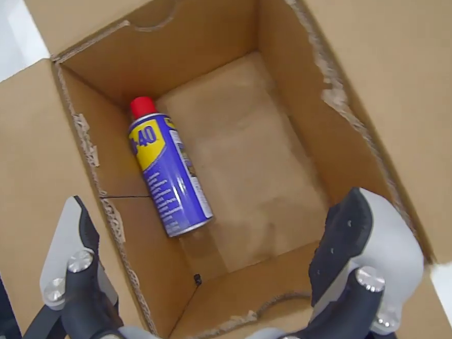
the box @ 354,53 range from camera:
187 millimetres
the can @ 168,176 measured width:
63 millimetres
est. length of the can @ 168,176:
198 millimetres
